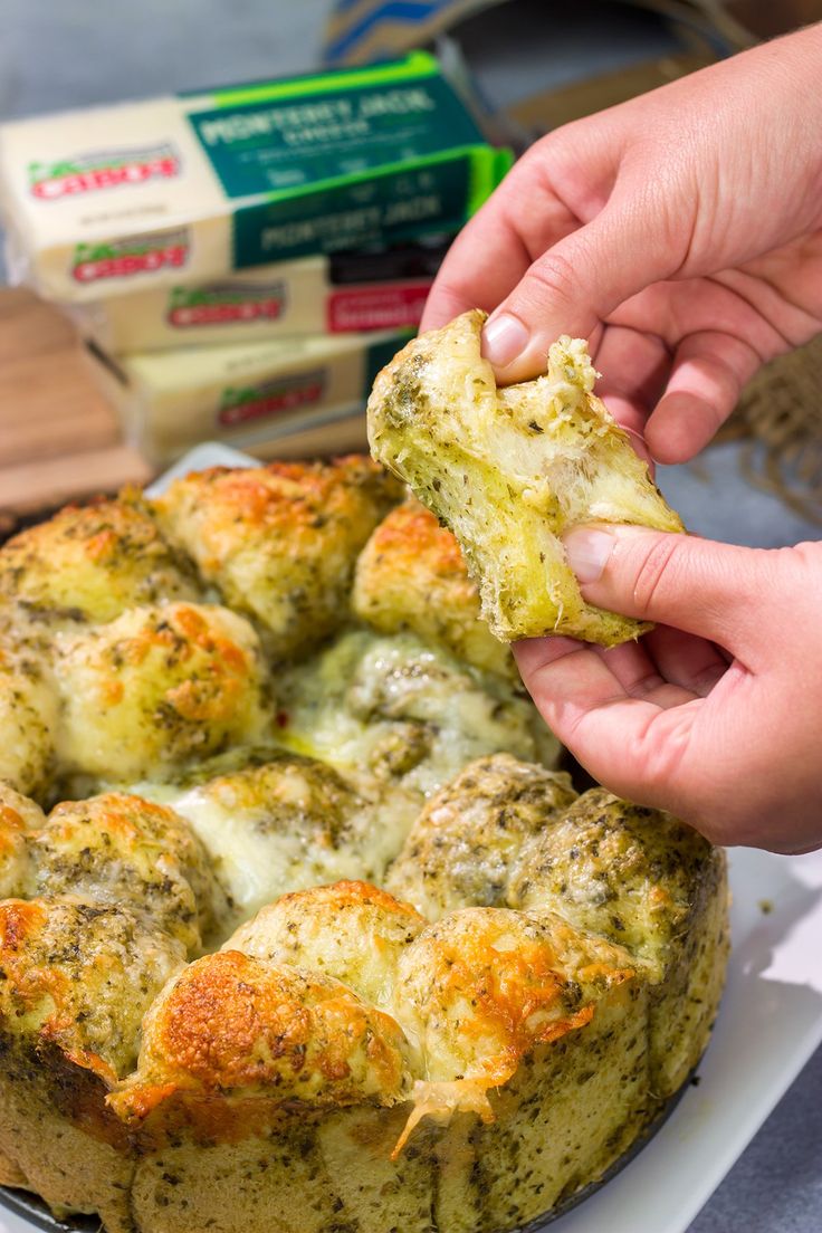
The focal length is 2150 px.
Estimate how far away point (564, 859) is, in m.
0.439
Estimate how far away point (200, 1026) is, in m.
0.401
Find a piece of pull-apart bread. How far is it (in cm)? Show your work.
Pixel: (514, 474)
Endpoints: (420, 335), (628, 639)
Size in the image = √((628 - 420)² + (639 - 335)²) = 368 px
True size ≈ 7.4 cm
Depth = focal length · true size / size in the image = 2150 · 7.4 / 368 = 43.2 cm
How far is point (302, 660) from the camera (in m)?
0.525
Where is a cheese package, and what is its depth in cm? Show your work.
Pixel: (271, 303)
Endpoints: (83, 328), (430, 280)
Size in the image = √((430 - 83)² + (328 - 280)²) = 350 px
True size ≈ 11.6 cm
Depth = focal length · true size / size in the image = 2150 · 11.6 / 350 = 71.3 cm
